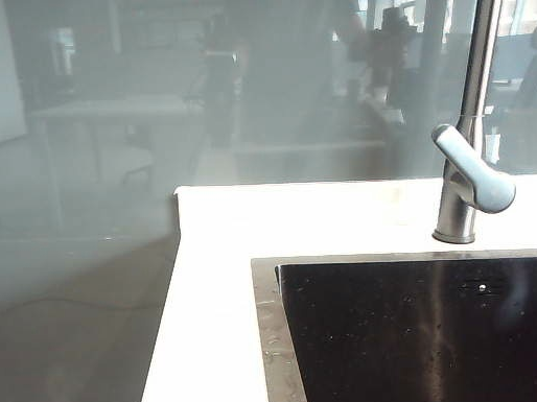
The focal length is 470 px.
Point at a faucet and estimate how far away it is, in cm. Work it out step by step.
Position in the image: (473, 187)
Edge pixels: (471, 38), (474, 240)
Span in pixels = √((474 - 471)² + (240 - 38)²) = 202 px
True span ≈ 21.8 cm
Depth = focal length × true span / span in pixels = 470 × 21.8 / 202 = 50.7 cm
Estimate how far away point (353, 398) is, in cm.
52.7
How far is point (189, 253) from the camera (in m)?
0.54
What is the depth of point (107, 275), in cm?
65.0
